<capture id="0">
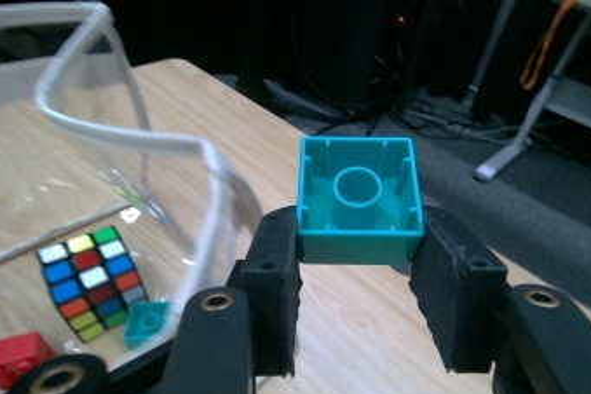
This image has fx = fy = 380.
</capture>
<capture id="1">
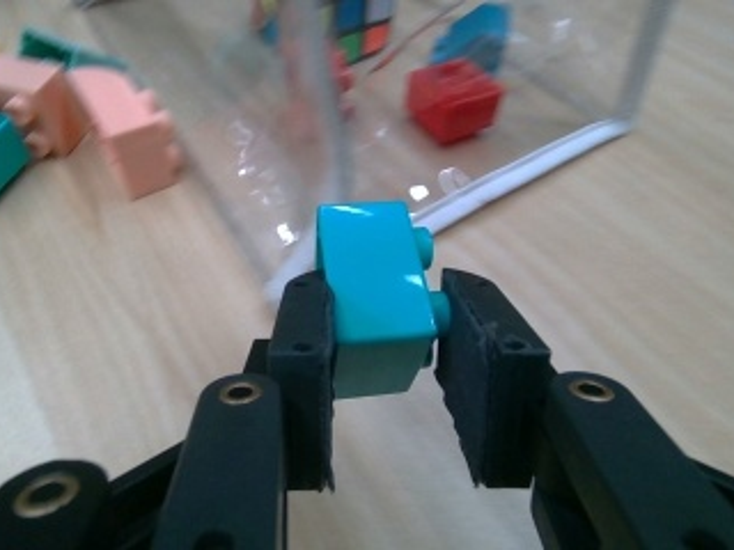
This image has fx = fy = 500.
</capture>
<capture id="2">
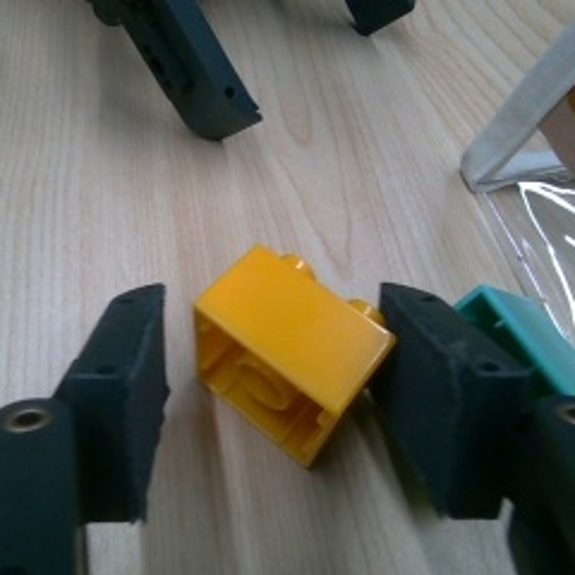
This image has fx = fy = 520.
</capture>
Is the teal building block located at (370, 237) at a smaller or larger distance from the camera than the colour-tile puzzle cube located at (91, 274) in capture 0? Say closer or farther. closer
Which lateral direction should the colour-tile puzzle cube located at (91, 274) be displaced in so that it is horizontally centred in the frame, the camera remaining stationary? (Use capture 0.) right
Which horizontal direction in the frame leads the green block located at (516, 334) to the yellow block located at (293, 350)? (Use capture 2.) left
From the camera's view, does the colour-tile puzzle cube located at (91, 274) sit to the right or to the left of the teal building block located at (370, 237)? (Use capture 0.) left
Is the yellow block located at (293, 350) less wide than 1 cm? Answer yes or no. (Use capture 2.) no
